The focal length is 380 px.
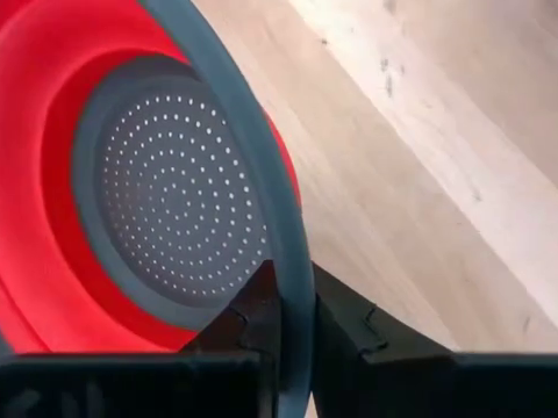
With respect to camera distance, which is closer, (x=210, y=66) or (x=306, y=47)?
(x=210, y=66)

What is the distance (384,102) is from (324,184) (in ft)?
0.224

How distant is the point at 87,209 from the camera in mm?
169

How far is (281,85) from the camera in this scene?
29.3 centimetres

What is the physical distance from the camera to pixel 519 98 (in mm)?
236

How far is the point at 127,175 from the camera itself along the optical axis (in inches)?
6.11

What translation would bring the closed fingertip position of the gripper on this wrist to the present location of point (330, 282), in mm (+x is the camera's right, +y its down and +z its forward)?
(10, -2, -21)

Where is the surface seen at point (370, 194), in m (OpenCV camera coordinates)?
(0.060, -0.010, 0.257)

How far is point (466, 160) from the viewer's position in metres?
0.240

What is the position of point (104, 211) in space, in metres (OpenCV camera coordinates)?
(-0.080, 0.001, 0.166)

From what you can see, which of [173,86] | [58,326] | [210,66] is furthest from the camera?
[58,326]

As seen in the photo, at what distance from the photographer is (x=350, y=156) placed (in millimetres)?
265

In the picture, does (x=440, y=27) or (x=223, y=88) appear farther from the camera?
(x=440, y=27)

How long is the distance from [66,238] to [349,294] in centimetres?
14.5

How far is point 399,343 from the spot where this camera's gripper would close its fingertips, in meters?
0.051

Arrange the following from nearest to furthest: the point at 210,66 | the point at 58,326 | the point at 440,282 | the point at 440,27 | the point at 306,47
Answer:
the point at 210,66, the point at 58,326, the point at 440,282, the point at 440,27, the point at 306,47

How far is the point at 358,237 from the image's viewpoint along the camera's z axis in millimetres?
255

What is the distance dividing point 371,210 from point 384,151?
4.1 cm

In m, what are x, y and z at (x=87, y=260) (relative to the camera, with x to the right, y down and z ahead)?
(-0.091, 0.024, 0.171)

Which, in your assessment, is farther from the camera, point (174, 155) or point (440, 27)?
point (440, 27)

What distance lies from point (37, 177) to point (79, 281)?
0.170 feet

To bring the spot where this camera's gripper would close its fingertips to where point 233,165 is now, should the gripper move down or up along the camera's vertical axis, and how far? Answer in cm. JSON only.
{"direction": "up", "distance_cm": 3.5}

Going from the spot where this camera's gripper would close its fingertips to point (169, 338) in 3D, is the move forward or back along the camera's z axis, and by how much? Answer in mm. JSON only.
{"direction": "forward", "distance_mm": 46}

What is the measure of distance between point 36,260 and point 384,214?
20.1 cm

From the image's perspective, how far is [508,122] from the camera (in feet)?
0.774

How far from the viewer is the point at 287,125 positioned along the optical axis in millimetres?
286

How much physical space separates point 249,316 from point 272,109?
0.243 meters
